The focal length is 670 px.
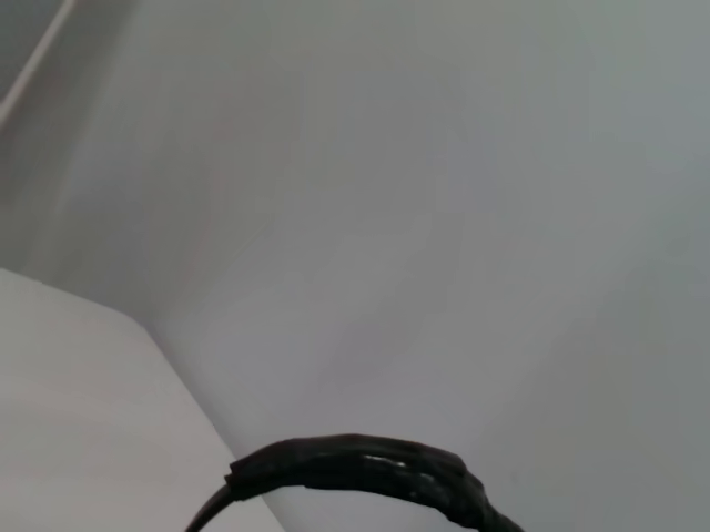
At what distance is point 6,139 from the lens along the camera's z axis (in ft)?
4.06

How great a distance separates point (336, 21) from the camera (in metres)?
0.74

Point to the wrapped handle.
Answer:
(366, 470)

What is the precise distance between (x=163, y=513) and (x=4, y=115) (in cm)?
104.0

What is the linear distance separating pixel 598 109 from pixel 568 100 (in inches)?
1.08

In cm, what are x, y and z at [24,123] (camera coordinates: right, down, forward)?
(-60.2, -25.7, 121.0)

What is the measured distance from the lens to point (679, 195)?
17.34 inches

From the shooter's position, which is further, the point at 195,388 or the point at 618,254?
the point at 195,388

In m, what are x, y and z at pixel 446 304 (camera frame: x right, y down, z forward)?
(0.065, 0.028, 0.519)

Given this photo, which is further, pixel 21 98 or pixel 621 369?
pixel 21 98

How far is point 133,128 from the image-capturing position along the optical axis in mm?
949

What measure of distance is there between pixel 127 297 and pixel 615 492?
591 millimetres

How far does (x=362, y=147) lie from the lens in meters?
0.64

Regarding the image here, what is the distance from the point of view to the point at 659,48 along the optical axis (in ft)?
1.60

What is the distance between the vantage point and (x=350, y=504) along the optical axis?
0.50 meters

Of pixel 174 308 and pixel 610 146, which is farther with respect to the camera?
pixel 174 308

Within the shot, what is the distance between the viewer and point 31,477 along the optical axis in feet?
1.27

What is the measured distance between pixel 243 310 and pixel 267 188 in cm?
13.6
